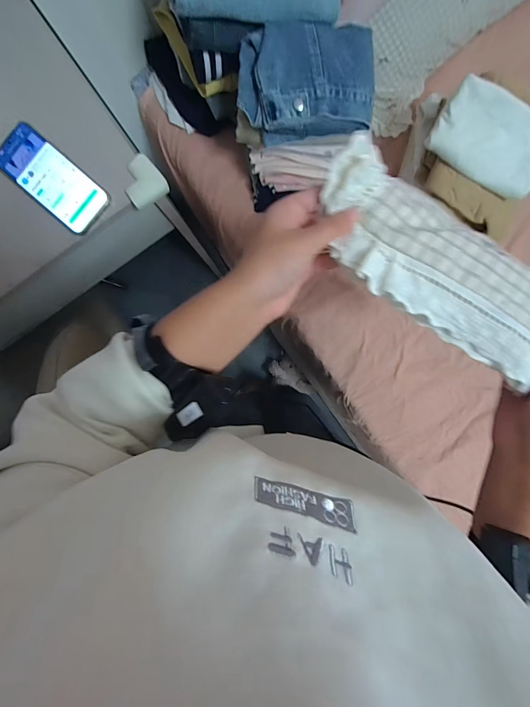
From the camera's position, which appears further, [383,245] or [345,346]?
[345,346]

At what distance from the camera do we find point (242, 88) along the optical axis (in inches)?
22.47

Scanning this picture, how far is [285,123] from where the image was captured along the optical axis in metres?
0.572

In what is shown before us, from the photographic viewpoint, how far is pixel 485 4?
72.3cm

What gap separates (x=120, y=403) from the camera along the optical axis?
27.0cm

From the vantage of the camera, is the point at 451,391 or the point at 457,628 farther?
the point at 451,391

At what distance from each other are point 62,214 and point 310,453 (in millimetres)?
476

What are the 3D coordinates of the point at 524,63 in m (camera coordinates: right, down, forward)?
(0.598, -0.669, 0.764)

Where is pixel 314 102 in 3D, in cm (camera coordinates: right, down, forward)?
(8.5, -42.6, 56.4)

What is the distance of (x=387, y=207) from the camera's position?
0.874 ft

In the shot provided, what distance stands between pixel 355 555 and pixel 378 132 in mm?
902

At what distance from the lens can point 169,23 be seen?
0.632m

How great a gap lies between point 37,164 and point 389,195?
49.0cm

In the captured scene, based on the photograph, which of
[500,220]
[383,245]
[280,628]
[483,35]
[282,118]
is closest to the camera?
[280,628]

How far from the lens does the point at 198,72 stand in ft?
1.990

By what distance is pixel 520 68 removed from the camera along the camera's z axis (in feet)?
2.519

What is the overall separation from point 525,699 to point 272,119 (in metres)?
0.693

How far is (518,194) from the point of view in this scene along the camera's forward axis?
2.074ft

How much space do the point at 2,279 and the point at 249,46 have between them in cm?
54.0

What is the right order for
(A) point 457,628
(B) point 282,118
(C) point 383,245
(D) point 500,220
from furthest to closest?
1. (D) point 500,220
2. (B) point 282,118
3. (C) point 383,245
4. (A) point 457,628

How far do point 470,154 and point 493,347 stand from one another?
53.9 centimetres

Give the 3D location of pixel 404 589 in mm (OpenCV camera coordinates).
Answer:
(70, 118, 167)
